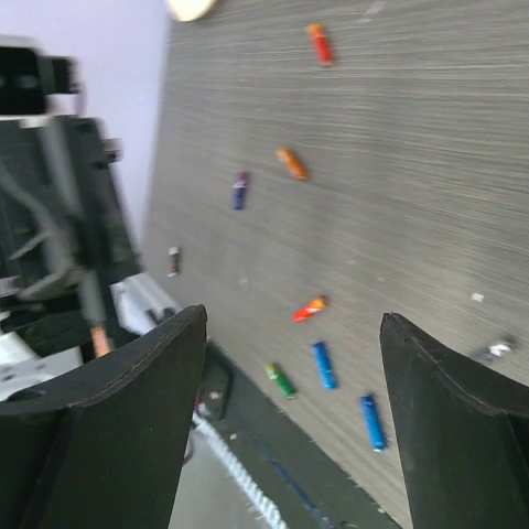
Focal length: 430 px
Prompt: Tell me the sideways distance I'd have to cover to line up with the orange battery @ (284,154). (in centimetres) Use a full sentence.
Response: The side offset from the fingertips to the orange battery @ (284,154) works out to 1.3 centimeters to the left.

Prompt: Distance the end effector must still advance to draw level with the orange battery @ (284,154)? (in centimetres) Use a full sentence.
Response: The forward distance from the fingertips along the approach axis to the orange battery @ (284,154) is 26.6 centimeters.

